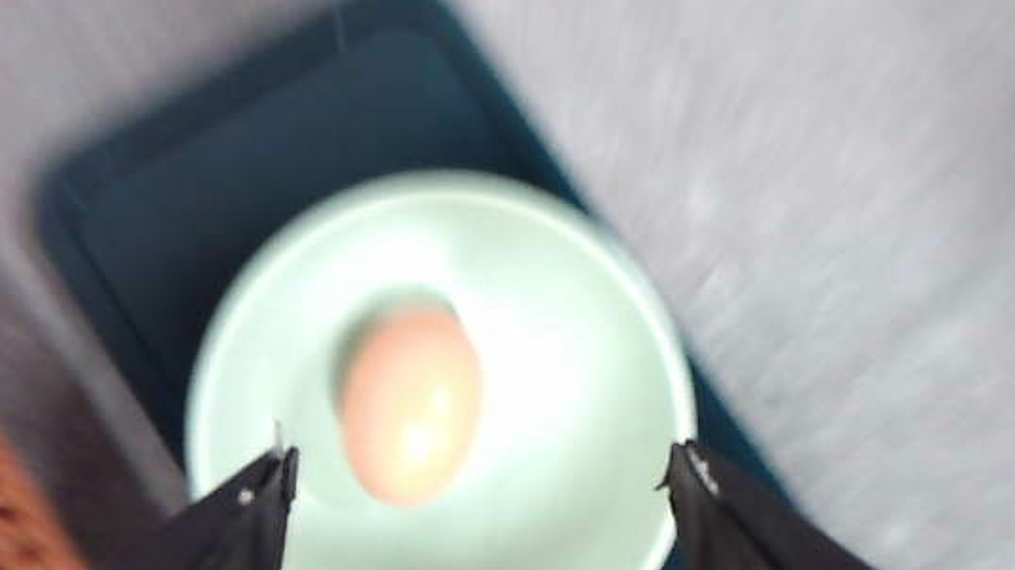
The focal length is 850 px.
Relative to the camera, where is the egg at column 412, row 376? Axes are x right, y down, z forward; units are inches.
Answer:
(-1.0, 1.4, 10.5)
